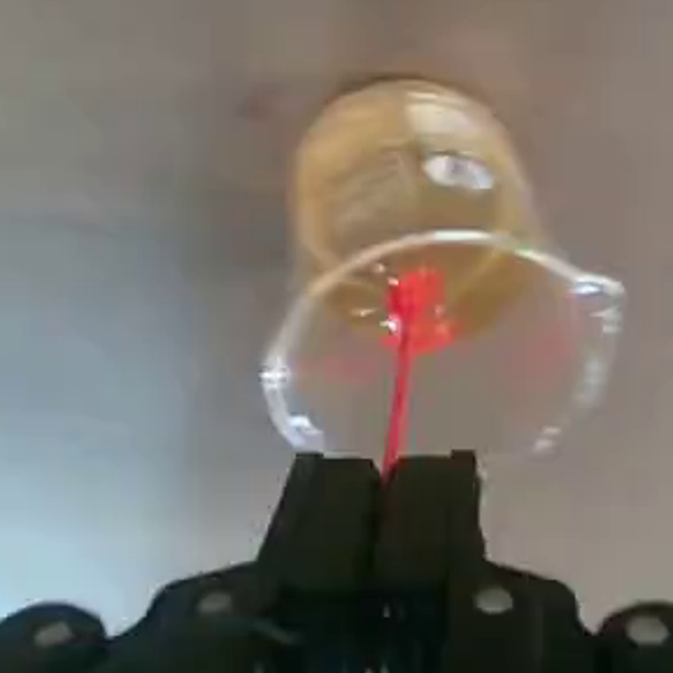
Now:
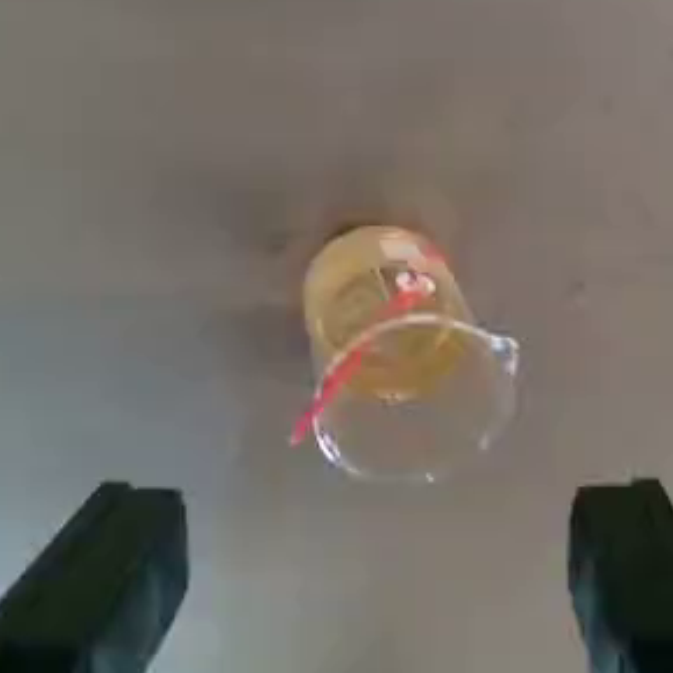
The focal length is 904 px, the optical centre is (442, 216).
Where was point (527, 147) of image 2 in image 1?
out of view
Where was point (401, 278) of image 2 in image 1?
[439, 164]
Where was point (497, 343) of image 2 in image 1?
[585, 285]
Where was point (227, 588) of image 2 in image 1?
[180, 559]
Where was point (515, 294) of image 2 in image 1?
[607, 203]
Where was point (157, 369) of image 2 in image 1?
[77, 270]
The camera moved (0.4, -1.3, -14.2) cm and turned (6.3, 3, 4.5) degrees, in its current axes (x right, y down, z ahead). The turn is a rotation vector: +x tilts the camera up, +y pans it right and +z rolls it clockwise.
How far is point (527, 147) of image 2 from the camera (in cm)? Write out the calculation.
Same point in image 1: out of view, so can't triangulate
Estimated depth ≈ 41.3 cm
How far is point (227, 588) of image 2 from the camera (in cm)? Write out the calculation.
Same point in image 1: (180, 559)
Lens distortion: small
Corrected for the turn = (180, 559) rotated by (-6.3, -3, -4.5) degrees = (147, 708)
Parallax in y = 708 - 588 = 120 px
Pixels from centre = 708 - 216 = 492 px
Depth = (focal length · move down - pixels from centre · move ahead) / parallax = (904 · (-1.3) - 492 · (-14.2)) / 120 = (-1175.2 - (-6986.4)) / 120 = 5811.2 / 120 = 48.4 cm
